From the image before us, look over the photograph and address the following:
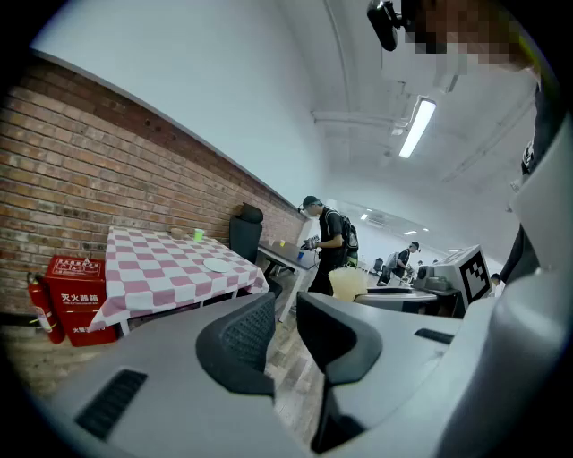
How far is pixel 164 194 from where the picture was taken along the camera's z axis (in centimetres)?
73.4

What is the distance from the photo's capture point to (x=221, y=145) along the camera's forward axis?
2.797ft

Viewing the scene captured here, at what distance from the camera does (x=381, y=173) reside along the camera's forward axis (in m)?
2.893

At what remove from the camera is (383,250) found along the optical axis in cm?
441.7

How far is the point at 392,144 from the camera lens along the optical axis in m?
1.925

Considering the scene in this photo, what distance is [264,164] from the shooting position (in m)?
1.326

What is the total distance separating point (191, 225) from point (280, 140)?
128.5 centimetres

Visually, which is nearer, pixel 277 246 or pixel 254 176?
pixel 254 176

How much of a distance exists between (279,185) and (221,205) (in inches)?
31.24

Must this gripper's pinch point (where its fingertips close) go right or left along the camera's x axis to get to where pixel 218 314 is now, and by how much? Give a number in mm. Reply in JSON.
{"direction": "left", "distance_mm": 47}

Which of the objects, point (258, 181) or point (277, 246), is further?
point (277, 246)

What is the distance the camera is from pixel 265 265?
239.1 centimetres

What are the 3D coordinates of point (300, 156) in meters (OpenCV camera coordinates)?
(0.215, -1.066, 1.907)

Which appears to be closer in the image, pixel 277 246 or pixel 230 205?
pixel 230 205

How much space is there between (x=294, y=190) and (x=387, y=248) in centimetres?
451.1

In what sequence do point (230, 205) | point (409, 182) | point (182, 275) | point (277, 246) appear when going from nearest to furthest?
point (182, 275)
point (230, 205)
point (277, 246)
point (409, 182)

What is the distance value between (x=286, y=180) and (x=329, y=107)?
1.419 m

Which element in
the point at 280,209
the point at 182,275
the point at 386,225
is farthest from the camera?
the point at 386,225

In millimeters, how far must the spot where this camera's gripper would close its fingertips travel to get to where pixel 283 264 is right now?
1500

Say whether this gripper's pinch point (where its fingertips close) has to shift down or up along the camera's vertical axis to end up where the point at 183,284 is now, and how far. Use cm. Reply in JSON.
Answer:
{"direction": "down", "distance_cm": 17.6}

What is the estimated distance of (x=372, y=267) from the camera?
4.597m

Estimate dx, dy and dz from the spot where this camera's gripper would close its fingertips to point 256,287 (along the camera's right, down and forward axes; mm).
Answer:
(-227, 392, 833)

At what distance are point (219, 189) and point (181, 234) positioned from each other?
0.528 metres

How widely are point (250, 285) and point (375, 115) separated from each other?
251.2 cm

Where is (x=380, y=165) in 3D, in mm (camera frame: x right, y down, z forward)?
(2324, -1514, 2769)

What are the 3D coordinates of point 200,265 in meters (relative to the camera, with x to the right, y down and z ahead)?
(-0.459, 0.202, 0.641)

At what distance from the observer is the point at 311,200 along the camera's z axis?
5.492 ft
